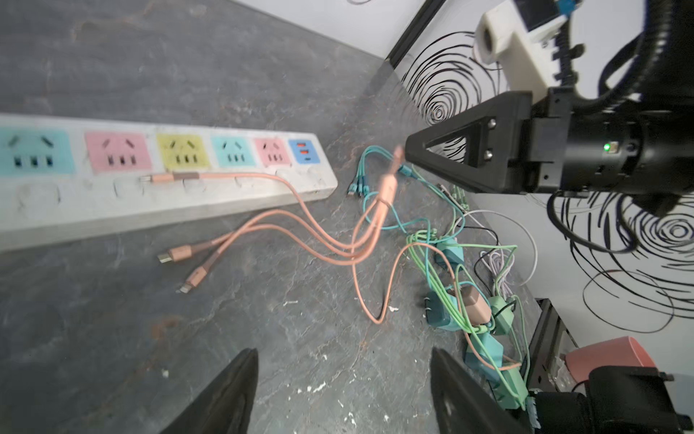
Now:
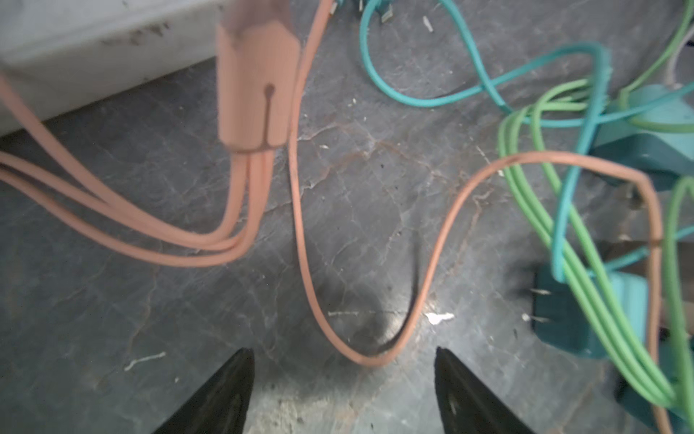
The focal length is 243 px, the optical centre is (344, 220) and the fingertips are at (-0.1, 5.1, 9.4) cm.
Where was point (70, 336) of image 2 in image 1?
[265, 287]
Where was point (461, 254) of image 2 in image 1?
[398, 285]
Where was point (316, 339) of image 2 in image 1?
[351, 308]
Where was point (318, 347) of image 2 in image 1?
[351, 311]
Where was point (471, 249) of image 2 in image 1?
[401, 284]
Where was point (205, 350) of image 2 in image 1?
[312, 303]
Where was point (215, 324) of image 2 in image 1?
[315, 293]
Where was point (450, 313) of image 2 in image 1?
[397, 308]
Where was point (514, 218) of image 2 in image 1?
[414, 275]
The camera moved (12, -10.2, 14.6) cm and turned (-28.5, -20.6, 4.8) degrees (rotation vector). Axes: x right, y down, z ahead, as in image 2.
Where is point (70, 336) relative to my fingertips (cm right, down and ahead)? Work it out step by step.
Match in image 1: (265, 287)
Lens distortion: small
Corrected for the turn = (265, 287) rotated by (28.5, 20.6, -4.8) degrees = (357, 165)
Parallax in x = 357 - 70 = 287 px
Pixels from centre = 357 - 344 = 13 px
Depth = (focal length · move right - pixels from centre · move ahead) / parallax = (243 · 12 - 13 · 14.6) / 287 = (2916 - 189.8) / 287 = 2726.2 / 287 = 9.5 cm
Right of the camera ≈ -10.8 cm
Down from the camera ≈ 4.3 cm
From the fingertips = (right, down, depth) - fingertips = (-10.8, 4.3, 9.5) - (-0.1, 5.1, 9.4) = (-10.7, -0.8, 0.1) cm
Between the fingers? no
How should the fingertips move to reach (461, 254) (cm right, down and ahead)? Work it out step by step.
Match in image 1: (398, 285)
Lens distortion: small, but non-square pixels can throw off triangulation
Depth ≈ 13.2 cm
Right of the camera ≈ 6.4 cm
Down from the camera ≈ 1.7 cm
From the fingertips = (right, down, depth) - fingertips = (6.4, 1.7, 13.2) - (-0.1, 5.1, 9.4) = (6.5, -3.4, 3.8) cm
Between the fingers? no
